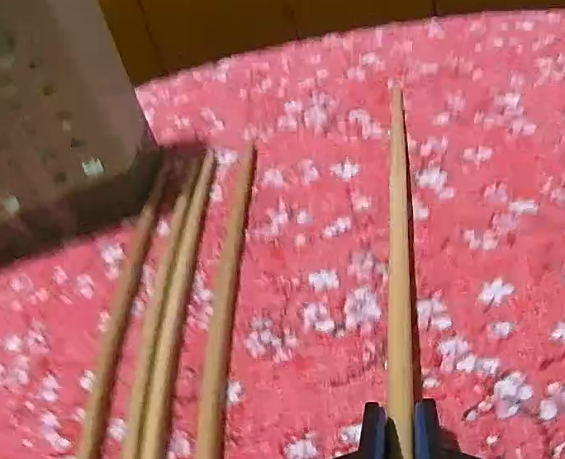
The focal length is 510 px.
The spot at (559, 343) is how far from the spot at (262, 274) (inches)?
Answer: about 4.2 in
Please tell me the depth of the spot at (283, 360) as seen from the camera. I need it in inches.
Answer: about 6.2 in
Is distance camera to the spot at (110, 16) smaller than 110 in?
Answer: yes
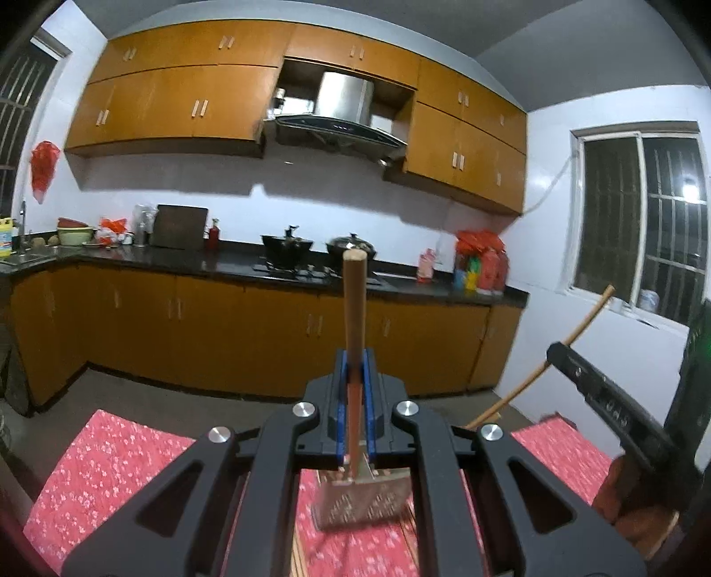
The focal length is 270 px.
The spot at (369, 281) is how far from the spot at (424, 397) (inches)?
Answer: about 36.5 in
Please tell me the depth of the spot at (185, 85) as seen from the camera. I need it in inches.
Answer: about 42.6 in
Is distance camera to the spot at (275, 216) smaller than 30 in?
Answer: no
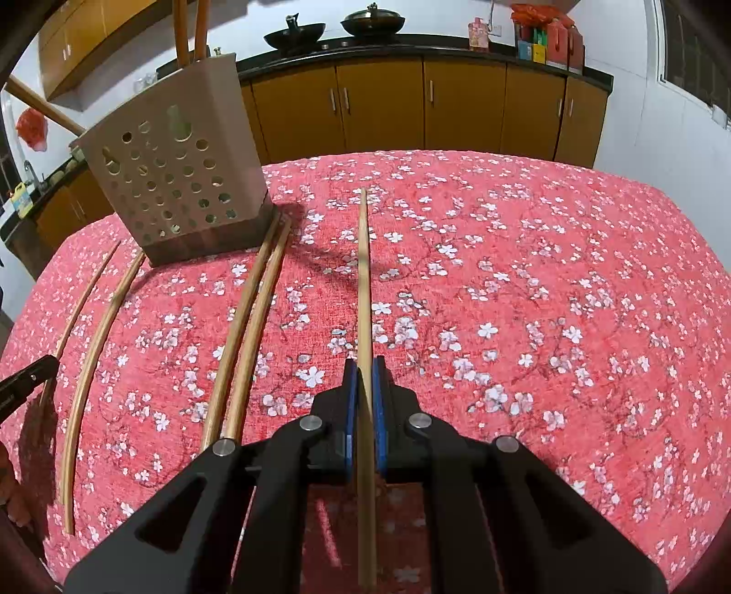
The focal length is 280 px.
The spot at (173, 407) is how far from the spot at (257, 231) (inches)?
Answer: about 5.4 in
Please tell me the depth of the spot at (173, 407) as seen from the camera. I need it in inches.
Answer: about 4.8 in
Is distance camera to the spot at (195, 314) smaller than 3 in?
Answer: no
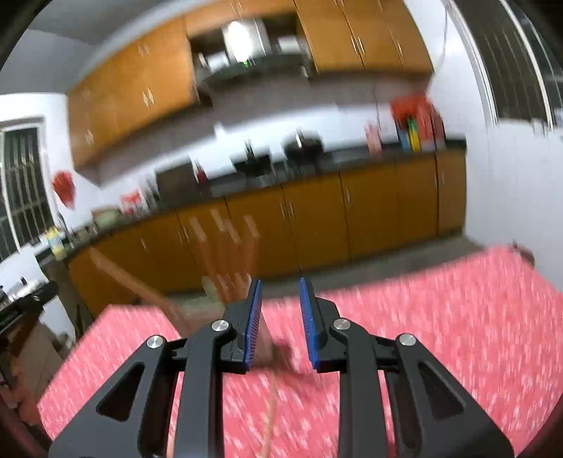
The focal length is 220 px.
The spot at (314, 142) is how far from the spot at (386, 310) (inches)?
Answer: about 52.9 in
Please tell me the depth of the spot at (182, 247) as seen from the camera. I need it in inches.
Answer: about 59.2 in
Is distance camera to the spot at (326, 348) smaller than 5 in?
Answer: yes
